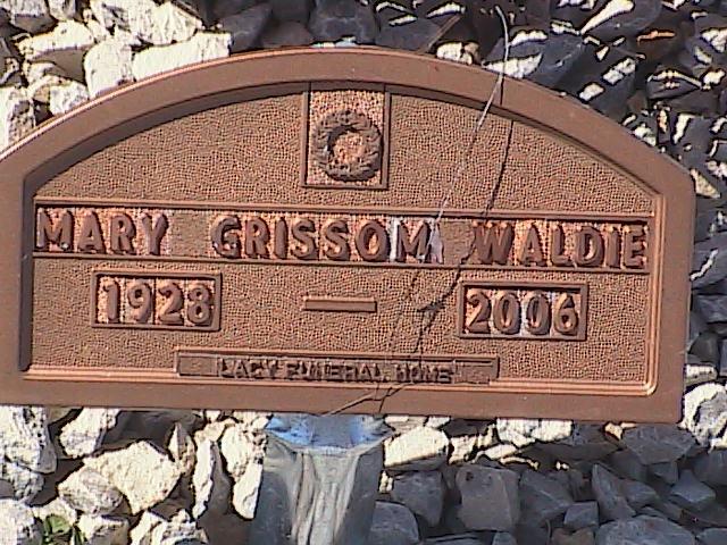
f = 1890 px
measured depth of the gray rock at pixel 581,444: 64.3 cm.
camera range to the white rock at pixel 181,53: 63.0 cm.
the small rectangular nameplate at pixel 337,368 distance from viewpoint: 51.8 cm.
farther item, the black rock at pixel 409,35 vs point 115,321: The black rock at pixel 409,35.
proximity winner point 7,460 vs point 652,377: Point 652,377.
